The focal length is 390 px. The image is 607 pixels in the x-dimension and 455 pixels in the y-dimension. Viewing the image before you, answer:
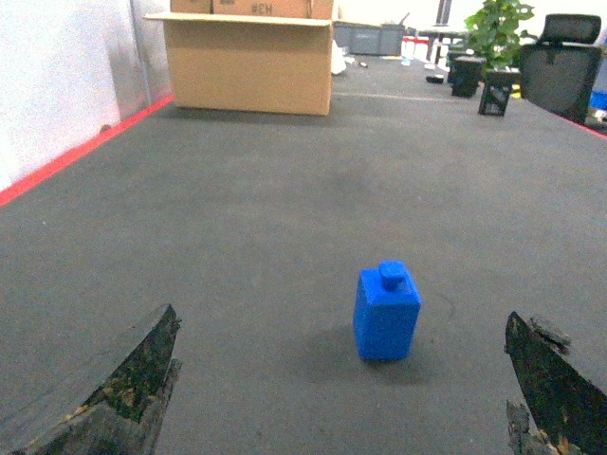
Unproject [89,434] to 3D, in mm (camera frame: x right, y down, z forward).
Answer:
(-37, 33, 64)

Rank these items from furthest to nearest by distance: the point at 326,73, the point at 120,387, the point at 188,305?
1. the point at 326,73
2. the point at 188,305
3. the point at 120,387

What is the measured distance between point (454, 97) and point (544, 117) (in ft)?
1.14

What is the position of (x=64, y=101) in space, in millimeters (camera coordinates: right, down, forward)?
(-511, -280, 786)

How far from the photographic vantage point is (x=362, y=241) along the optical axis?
529 mm

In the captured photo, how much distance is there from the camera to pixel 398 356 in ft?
1.15

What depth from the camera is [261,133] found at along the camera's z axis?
3.137ft

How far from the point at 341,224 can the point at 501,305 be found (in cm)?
24.0

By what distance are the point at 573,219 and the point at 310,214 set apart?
428mm

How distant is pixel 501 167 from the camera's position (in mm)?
822

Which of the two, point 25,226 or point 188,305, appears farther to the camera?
point 25,226

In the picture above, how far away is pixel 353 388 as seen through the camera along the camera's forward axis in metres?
0.33

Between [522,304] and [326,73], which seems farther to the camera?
[326,73]

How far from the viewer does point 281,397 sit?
0.32 m

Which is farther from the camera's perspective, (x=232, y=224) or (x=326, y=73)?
(x=326, y=73)

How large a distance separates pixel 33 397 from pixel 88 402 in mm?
299

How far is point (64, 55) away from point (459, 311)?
886 millimetres

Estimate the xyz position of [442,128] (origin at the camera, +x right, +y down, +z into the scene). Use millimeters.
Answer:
(363, -306, 1072)

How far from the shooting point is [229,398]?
31.2 centimetres

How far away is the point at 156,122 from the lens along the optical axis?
0.99 metres

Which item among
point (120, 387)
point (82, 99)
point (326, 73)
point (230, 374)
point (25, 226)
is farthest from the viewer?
point (326, 73)

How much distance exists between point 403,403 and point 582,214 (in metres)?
0.53

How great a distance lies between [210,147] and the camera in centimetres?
84.9
